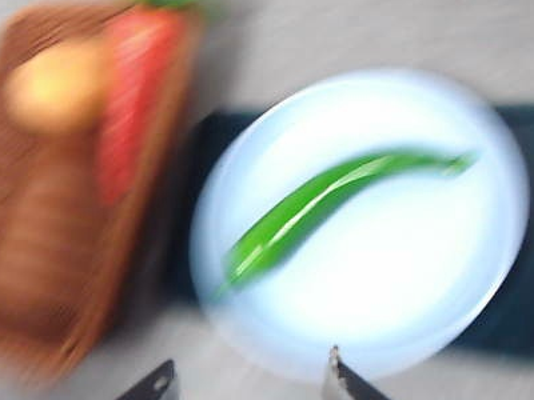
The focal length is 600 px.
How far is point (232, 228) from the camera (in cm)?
40.1
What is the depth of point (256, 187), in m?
0.41
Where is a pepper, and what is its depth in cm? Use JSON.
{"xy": [270, 242], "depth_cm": 37.9}
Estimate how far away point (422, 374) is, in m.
0.35
